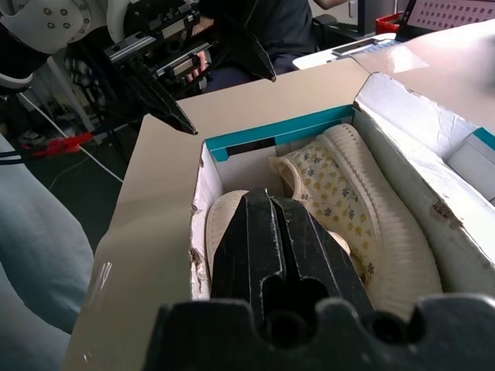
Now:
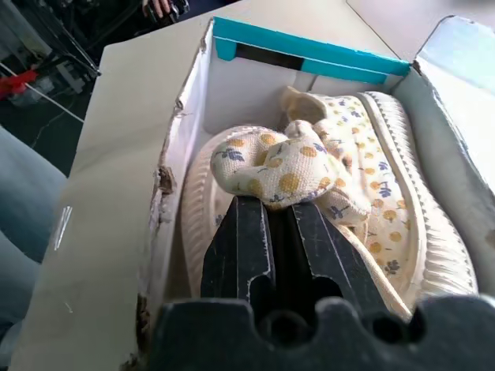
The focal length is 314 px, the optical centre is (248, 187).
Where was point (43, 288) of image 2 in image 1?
[77, 352]
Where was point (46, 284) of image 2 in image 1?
[81, 347]
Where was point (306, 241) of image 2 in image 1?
on the gripper
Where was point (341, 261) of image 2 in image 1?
on the gripper
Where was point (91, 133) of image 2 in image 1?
[132, 187]
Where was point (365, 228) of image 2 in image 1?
hidden
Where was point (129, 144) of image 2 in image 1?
[172, 200]
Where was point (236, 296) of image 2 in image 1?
on the gripper
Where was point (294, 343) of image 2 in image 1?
on the gripper
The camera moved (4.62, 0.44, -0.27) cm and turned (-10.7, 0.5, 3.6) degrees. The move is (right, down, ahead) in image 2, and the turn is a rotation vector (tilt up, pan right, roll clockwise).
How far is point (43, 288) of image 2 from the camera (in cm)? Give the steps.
In image 1: (77, 352)
Lens distortion: small
Without the rotation = (77, 352) rotated by (10.7, -0.5, -3.6) degrees = (95, 293)
Shift in x = 95 - 43 = 52 px
Pixels from centre = 95 - 248 = -153 px
Depth = (focal length * move right - pixels from centre * move ahead) / shift = (314 * 4.62 - (-153) * (-0.27)) / 52 = (1450.68 - 41.31) / 52 = 1409.37 / 52 = 27.1 cm
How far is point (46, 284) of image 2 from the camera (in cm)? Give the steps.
In image 1: (81, 347)
Lens distortion: small
Without the rotation = (81, 347) rotated by (10.7, -0.5, -3.6) degrees = (98, 289)
Shift in x = 98 - 46 = 52 px
Pixels from centre = 98 - 248 = -150 px
Depth = (focal length * move right - pixels from centre * move ahead) / shift = (314 * 4.62 - (-150) * (-0.27)) / 52 = (1450.68 - 40.5) / 52 = 1410.18 / 52 = 27.1 cm
